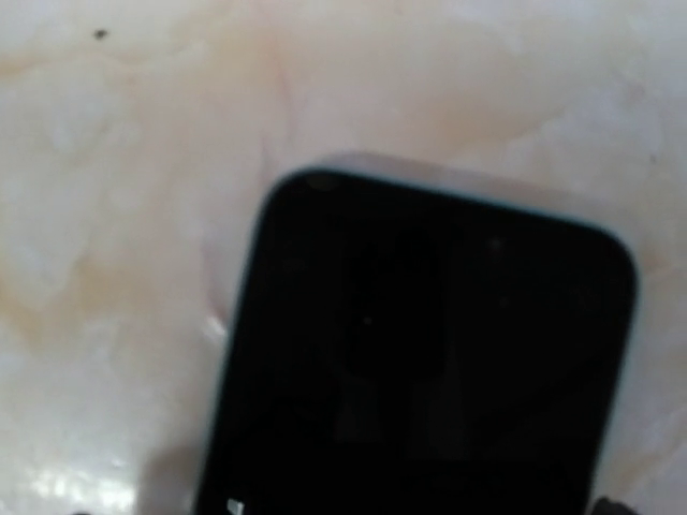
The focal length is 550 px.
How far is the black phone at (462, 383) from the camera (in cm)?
10.9
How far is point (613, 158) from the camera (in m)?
0.10
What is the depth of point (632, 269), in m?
0.10
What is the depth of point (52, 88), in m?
0.11
